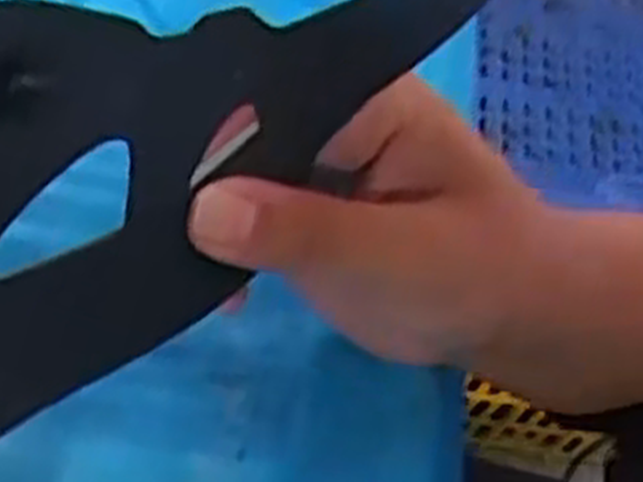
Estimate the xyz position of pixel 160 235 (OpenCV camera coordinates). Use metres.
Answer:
(-0.035, -0.001, 0.263)

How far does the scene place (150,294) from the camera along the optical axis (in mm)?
267

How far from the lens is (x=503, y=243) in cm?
30.3

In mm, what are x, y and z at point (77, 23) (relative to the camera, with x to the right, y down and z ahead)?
(-45, -40, 221)

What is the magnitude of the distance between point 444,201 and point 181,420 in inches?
3.85

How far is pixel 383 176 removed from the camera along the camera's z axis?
0.29 metres

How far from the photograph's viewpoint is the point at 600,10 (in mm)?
1091

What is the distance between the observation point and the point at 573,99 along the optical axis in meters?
0.98

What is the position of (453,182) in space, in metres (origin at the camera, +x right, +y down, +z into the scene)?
(0.031, -0.014, 0.297)

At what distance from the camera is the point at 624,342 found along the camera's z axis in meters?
0.35

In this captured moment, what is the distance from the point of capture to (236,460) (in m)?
0.33

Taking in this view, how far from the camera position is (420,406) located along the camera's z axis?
13.42 inches

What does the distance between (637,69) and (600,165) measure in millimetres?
125

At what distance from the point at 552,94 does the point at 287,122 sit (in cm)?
72.4

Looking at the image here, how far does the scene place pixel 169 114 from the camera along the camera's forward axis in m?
0.25
